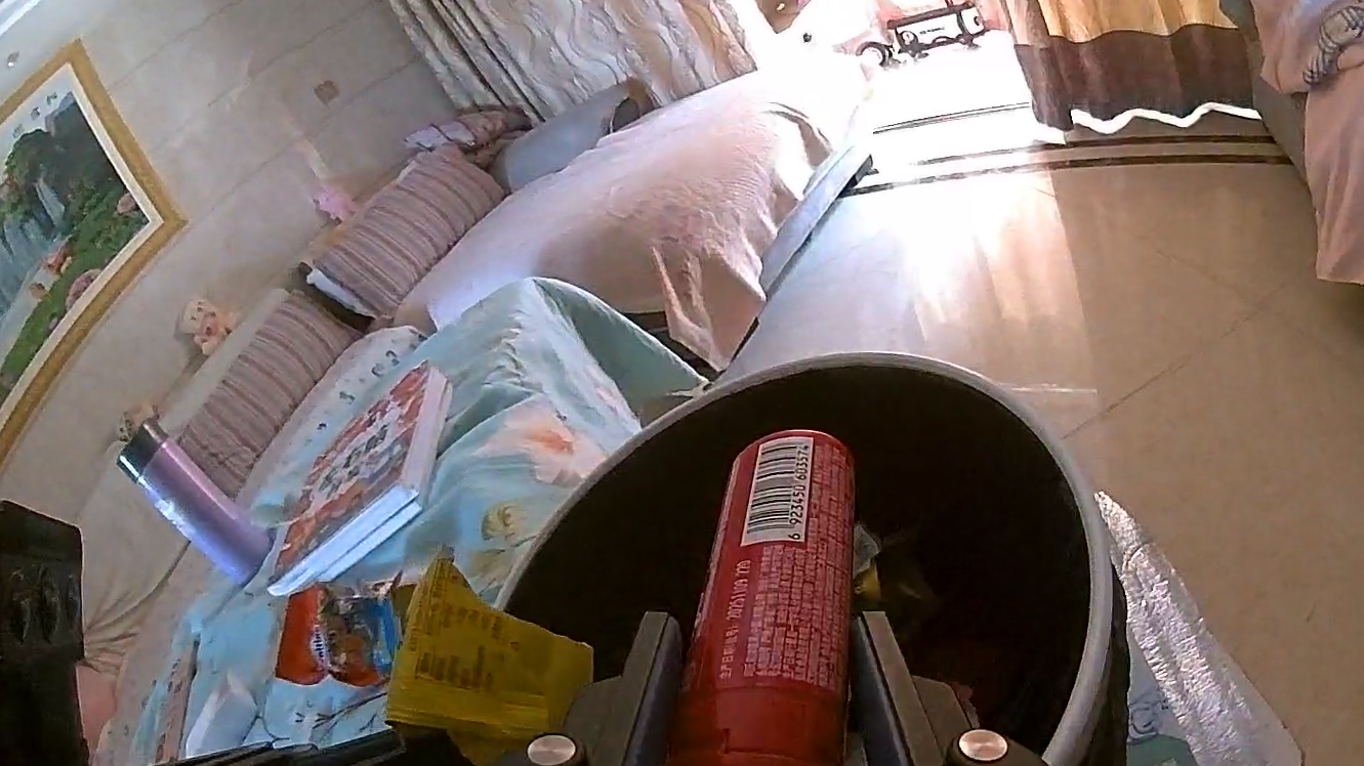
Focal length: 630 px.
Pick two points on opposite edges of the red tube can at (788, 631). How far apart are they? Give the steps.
Actual span ≈ 2.9 cm
Opposite edges: (697, 617), (846, 641)
Span in pixels = √((846 − 697)² + (641 − 617)²) = 151 px
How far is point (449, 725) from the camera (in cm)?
13.3
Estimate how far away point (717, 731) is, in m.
0.096
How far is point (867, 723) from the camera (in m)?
0.095
